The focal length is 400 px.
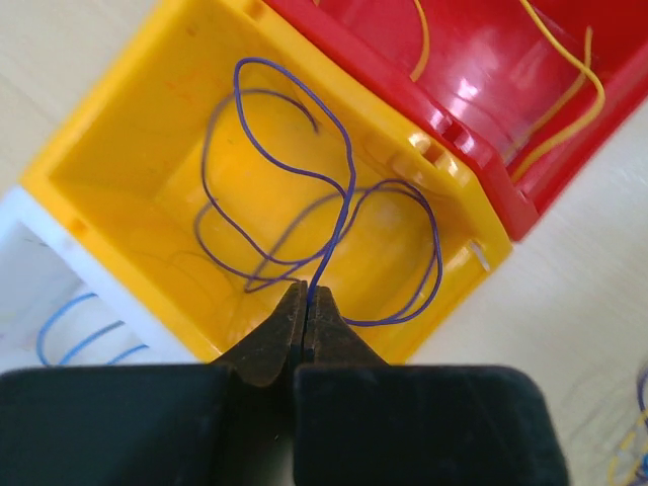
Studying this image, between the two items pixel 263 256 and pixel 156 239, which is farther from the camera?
pixel 263 256

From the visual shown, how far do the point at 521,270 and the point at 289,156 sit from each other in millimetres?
144

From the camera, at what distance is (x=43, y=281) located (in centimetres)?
20.4

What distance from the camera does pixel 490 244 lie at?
0.565 feet

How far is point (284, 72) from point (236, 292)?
0.113 metres

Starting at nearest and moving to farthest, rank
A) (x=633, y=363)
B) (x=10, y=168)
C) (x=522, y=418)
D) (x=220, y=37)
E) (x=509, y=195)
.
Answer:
(x=522, y=418)
(x=509, y=195)
(x=220, y=37)
(x=633, y=363)
(x=10, y=168)

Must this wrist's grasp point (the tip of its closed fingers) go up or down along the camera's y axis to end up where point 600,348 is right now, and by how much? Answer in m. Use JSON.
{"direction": "down", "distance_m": 0.038}

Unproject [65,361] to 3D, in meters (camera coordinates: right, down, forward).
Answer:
(-0.158, 0.068, 0.236)

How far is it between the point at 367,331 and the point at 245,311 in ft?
0.200

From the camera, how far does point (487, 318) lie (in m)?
0.218

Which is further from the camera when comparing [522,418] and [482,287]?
[482,287]

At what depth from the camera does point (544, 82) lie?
0.210m

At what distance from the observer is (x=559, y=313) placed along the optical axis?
0.214 m

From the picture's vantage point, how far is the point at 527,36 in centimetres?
21.1

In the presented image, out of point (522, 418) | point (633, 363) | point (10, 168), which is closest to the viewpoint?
point (522, 418)

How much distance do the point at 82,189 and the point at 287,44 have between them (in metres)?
0.108

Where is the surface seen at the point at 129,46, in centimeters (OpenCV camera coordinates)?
(-7.9, -8.1, 15.7)

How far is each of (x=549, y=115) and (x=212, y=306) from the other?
196 millimetres

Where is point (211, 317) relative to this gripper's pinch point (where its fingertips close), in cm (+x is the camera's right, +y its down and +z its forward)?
(-4.3, 1.2, 1.6)

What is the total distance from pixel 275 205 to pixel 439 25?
0.439ft

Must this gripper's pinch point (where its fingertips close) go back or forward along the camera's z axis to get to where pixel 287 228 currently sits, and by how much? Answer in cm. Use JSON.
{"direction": "forward", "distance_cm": 7.6}

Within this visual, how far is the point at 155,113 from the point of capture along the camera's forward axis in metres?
0.183

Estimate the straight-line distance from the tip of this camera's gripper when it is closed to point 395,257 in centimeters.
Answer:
8.3

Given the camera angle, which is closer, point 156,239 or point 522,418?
point 522,418

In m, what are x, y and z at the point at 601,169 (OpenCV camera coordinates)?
(0.148, -0.042, 0.210)

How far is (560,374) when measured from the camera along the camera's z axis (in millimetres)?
214

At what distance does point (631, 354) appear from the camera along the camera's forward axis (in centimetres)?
21.0
